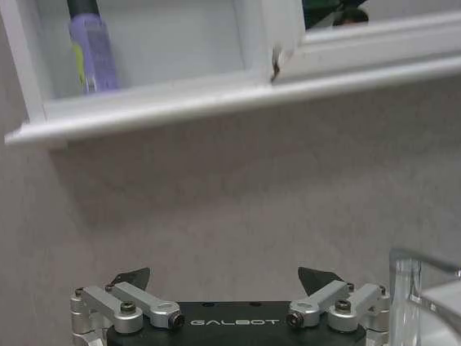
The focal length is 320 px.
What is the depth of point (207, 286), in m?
0.514
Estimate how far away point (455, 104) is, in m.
0.550
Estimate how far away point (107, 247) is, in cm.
47.8
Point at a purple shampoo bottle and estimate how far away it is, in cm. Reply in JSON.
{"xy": [92, 52], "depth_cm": 36.9}
